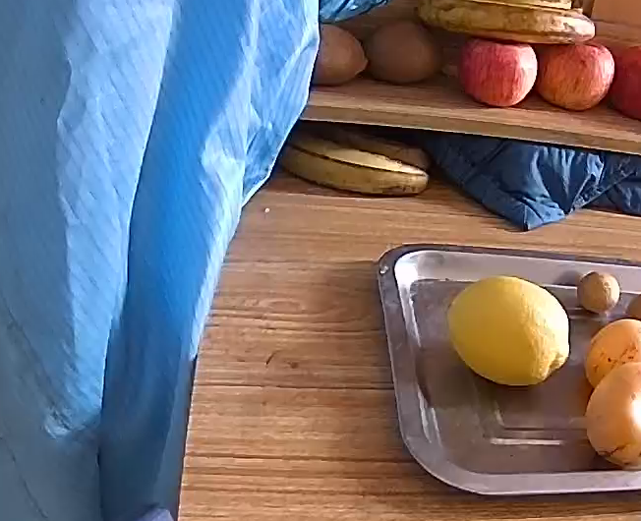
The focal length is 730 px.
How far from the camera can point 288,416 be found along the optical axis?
34.0cm

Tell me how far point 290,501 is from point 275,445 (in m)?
0.033

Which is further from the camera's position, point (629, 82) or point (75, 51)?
point (629, 82)

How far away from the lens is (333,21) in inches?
22.02

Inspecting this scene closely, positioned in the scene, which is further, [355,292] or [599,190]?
[599,190]

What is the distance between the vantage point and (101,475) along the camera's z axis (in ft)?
1.320

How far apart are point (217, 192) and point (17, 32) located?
5.58 inches

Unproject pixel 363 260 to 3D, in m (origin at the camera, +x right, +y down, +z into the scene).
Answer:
(0.027, 0.000, 0.470)

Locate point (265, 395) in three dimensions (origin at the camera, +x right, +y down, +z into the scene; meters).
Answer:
(-0.027, 0.066, 0.352)

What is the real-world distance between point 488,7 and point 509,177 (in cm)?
13.3

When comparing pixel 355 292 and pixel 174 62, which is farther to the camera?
pixel 355 292

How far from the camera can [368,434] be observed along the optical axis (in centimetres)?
33.4

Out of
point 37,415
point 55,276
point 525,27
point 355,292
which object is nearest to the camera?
point 55,276

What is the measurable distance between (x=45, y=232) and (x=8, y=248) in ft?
0.078

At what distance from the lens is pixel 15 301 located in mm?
326

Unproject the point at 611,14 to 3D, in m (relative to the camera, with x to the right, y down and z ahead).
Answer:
(0.260, -0.232, 0.604)

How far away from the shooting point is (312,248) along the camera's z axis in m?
0.477

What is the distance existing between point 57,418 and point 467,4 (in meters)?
0.408

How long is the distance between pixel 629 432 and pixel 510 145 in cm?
29.7

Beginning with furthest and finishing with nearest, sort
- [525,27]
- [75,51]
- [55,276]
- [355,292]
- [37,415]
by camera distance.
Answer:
[525,27] → [355,292] → [37,415] → [55,276] → [75,51]

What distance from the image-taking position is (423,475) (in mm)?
312

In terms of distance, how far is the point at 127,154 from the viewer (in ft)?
1.031

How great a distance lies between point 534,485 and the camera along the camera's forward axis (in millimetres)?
293
